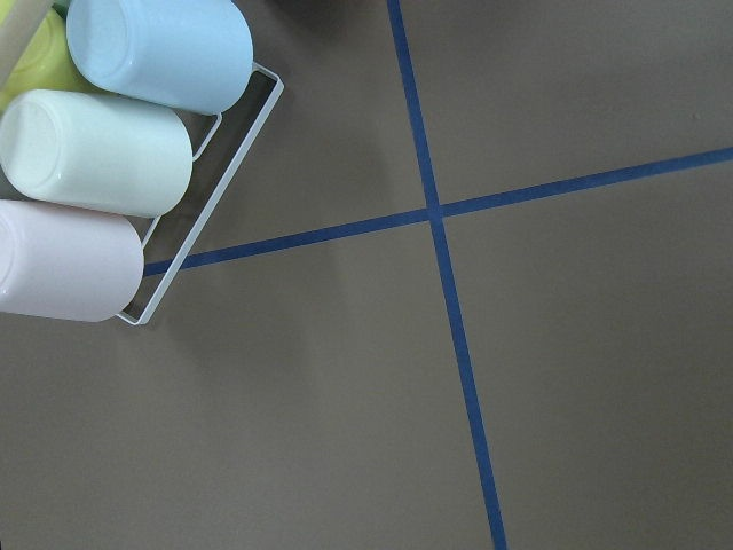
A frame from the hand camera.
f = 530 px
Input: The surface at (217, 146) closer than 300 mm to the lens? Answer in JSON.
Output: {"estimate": false}
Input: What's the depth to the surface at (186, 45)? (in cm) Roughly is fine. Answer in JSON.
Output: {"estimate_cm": 30}
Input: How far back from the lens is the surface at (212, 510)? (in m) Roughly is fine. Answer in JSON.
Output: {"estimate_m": 0.42}
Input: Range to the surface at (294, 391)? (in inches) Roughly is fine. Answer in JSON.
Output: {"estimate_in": 17}
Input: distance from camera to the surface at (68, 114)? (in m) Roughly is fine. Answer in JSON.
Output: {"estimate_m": 0.28}
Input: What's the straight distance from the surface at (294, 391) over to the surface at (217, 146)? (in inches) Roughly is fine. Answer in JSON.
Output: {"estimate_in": 8}
